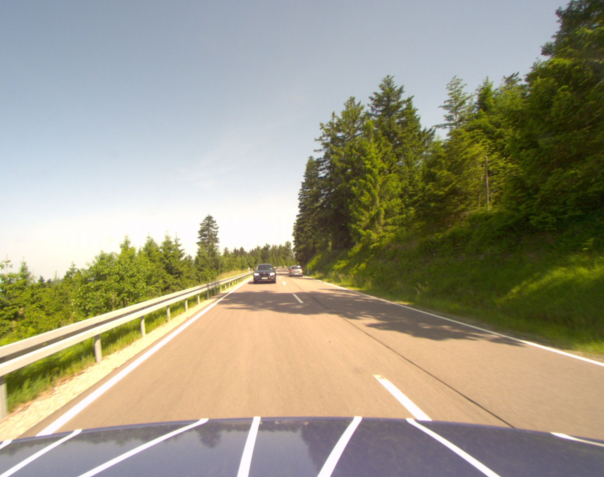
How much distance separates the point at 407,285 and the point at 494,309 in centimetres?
670

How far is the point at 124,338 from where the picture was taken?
5.88 meters

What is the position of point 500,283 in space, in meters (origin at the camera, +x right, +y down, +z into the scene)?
(6.88, 1.69, 11.73)

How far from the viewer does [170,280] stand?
3833cm

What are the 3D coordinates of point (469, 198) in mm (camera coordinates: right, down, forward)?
(9942, -2301, 20450)

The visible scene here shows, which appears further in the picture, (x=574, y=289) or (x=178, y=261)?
(x=178, y=261)

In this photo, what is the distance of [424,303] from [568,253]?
14.4 feet

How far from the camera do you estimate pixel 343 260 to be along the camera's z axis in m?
38.6

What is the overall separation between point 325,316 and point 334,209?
31.3m

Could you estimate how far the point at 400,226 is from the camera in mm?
29788

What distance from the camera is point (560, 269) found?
10.4m

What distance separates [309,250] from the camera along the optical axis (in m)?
73.5

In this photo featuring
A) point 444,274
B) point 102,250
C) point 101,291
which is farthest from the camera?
point 102,250

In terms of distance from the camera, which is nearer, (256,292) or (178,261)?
(256,292)

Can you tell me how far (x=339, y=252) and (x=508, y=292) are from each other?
32.0m

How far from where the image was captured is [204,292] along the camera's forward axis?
13.2 metres

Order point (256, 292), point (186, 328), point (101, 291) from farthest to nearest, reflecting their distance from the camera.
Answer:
1. point (101, 291)
2. point (256, 292)
3. point (186, 328)

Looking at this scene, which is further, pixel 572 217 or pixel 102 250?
pixel 102 250

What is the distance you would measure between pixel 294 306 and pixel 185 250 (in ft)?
118

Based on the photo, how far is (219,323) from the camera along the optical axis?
326 inches

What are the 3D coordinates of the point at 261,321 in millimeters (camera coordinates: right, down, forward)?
(-1265, 2473, 8546)

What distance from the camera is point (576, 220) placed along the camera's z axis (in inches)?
443

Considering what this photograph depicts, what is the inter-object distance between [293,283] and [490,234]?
1464 centimetres
